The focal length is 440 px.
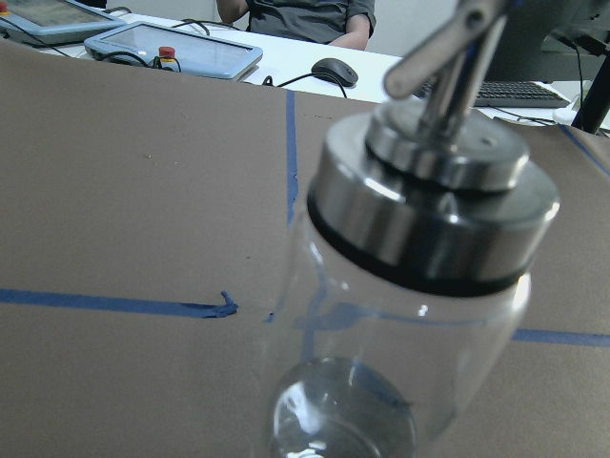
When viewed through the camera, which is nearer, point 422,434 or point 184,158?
point 422,434

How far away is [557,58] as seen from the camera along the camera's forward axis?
70.8cm

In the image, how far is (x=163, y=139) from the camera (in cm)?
42.6

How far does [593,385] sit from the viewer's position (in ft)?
0.888

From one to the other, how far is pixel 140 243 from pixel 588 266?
365mm

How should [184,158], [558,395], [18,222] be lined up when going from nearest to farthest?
[558,395] < [18,222] < [184,158]

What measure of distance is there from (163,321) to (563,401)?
0.779 ft

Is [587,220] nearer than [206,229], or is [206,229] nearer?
[206,229]

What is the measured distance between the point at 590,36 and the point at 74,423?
846 millimetres

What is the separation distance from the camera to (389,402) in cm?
23.5

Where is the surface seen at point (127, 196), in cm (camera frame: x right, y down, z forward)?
(-13.9, -2.5, 34.3)

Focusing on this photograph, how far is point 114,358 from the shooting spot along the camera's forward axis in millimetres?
229

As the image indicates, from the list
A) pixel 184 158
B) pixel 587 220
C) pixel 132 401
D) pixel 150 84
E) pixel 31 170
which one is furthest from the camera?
pixel 150 84

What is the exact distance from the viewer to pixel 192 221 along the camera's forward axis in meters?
0.332

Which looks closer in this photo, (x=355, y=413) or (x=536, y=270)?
(x=355, y=413)

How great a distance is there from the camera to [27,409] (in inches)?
7.84

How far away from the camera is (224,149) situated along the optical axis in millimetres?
432

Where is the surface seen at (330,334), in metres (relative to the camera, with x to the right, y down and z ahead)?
(0.014, 0.063, 0.262)

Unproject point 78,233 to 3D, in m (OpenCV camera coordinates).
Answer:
(-0.155, 0.004, 0.300)

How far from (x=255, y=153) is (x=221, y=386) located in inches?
10.29

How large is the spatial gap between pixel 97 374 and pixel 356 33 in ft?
5.307

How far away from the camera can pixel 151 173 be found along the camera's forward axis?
1.231 feet
